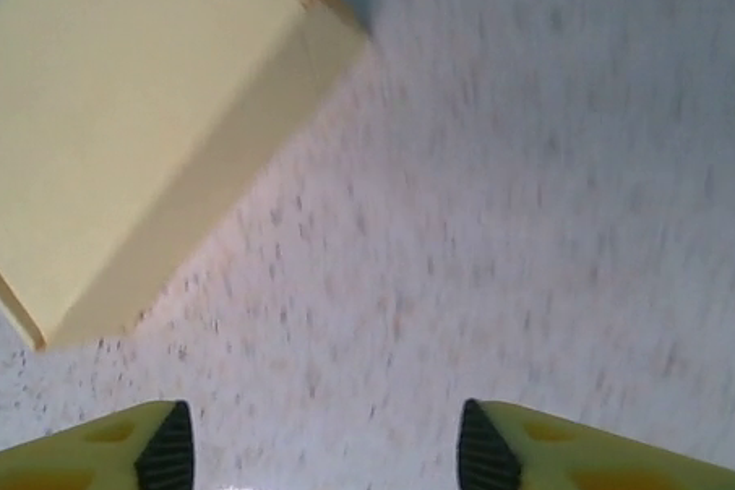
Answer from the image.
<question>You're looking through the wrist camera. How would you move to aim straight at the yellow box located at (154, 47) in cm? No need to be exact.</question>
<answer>5 cm left, 3 cm up</answer>
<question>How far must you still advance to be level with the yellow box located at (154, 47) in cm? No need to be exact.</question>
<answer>13 cm</answer>
